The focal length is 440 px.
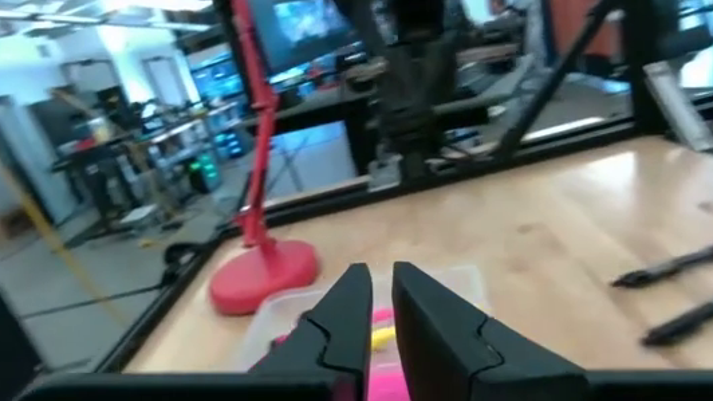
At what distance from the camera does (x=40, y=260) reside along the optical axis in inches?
171.02

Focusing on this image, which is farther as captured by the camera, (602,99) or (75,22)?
(75,22)

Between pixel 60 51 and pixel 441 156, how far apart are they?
5.41 meters

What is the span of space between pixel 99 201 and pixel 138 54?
187.7 cm

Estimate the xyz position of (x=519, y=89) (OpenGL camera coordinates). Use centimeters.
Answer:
(39.9, 27.4, -108.1)

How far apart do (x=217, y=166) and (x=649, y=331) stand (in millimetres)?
5154

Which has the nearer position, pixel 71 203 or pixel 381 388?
pixel 381 388

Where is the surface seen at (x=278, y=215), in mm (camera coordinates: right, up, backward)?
(-146, -27, -803)

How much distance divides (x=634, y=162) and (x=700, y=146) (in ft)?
0.26

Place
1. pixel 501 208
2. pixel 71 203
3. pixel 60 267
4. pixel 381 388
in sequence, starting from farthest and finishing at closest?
1. pixel 71 203
2. pixel 60 267
3. pixel 501 208
4. pixel 381 388

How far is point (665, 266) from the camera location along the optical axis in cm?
39.1

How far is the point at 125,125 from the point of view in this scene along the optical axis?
14.406ft

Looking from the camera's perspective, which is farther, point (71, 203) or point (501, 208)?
point (71, 203)

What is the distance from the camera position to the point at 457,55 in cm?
44.0

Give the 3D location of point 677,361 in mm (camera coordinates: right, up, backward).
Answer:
(221, -111, -306)

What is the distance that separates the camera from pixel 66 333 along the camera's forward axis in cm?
264.2

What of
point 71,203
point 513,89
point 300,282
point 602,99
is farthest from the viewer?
point 71,203

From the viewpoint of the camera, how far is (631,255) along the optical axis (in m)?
0.43

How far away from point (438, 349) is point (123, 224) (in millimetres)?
4626

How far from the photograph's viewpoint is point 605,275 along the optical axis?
409mm

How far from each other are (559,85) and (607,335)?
0.49m

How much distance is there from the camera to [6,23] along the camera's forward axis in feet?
14.36

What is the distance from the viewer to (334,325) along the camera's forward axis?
0.235 feet
